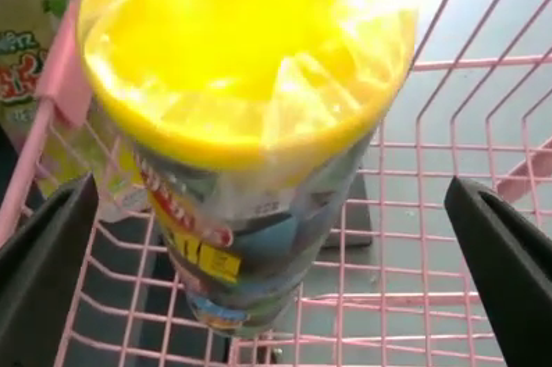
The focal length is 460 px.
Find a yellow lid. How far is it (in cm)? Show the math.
Pixel: (246, 47)
Opposite edges: (84, 63), (409, 63)
Size in the image = 409 - 84 = 325 px
Physical size ~ 6.3 cm
Depth = focal length * physical size / size in the image = 460 * 6.3 / 325 = 8.9 cm
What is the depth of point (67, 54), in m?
0.224
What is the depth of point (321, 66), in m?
0.086
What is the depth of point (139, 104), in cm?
8.3
